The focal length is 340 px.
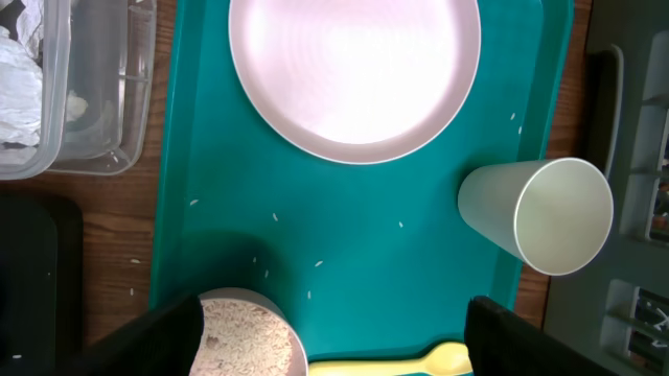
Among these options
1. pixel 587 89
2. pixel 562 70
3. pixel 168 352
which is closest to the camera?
pixel 168 352

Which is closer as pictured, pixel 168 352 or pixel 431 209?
pixel 168 352

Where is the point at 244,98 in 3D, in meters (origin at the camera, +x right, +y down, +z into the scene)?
(-0.069, -0.068, 0.255)

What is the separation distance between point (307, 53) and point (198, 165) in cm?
11.8

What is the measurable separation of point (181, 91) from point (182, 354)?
20.4 cm

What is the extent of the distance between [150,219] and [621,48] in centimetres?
39.8

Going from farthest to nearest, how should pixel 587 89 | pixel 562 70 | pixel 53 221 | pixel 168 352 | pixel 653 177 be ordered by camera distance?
pixel 587 89
pixel 562 70
pixel 653 177
pixel 53 221
pixel 168 352

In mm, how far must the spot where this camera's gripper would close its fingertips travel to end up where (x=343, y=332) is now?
216

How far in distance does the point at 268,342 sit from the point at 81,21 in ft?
0.856

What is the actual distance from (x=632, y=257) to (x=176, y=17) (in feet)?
1.239

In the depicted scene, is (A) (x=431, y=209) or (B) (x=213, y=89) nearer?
(B) (x=213, y=89)

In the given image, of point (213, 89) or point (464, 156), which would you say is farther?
point (464, 156)

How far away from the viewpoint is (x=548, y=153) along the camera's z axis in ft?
1.013

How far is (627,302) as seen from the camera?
0.262 meters

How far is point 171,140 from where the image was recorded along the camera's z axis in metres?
0.242

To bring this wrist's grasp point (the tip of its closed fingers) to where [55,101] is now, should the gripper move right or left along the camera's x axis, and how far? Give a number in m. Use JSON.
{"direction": "left", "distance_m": 0.121}

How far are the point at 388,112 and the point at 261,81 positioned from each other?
0.329 ft

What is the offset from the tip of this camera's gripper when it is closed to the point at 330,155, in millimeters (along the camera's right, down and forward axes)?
(-2, -59, 160)

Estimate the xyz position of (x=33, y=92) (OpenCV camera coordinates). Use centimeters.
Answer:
(-19.1, -6.1, 21.3)

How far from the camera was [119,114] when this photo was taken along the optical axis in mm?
239

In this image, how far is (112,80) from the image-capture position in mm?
234

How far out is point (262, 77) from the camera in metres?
0.248

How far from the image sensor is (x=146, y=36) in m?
0.236

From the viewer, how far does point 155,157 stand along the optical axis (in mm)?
252

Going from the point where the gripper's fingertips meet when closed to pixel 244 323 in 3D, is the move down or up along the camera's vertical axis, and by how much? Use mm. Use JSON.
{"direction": "down", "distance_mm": 69}

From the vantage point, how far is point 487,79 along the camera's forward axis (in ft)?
0.940

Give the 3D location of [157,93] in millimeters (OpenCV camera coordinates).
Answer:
(-129, -70, 245)
